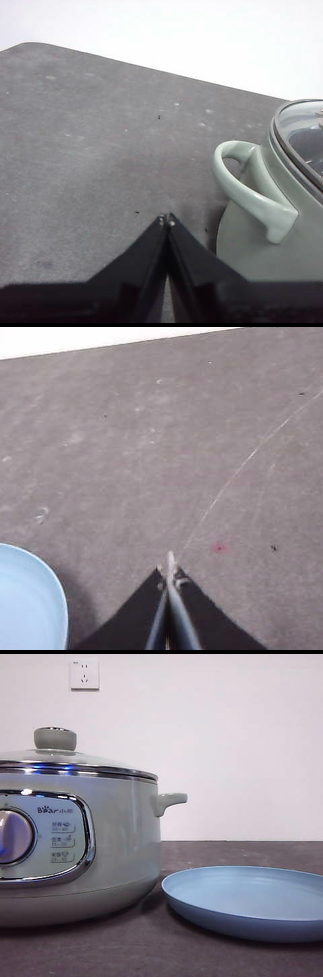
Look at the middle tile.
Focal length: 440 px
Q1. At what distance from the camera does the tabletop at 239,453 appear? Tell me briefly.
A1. It's roughly 0.402 m from the lens.

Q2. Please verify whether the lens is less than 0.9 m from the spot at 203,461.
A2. yes

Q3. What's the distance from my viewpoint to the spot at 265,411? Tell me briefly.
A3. Estimated at 0.463 m.

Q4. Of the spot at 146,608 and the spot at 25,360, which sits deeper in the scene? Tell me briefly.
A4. I'd go with the spot at 25,360.

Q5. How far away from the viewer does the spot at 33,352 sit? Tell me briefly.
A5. Roughly 0.791 m from the viewpoint.

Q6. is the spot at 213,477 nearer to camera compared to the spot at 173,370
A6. yes

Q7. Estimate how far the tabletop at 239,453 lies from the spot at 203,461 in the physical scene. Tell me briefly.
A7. approx 0.034 m

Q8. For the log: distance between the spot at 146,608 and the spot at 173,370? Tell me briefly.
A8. About 0.543 m, straight-line.

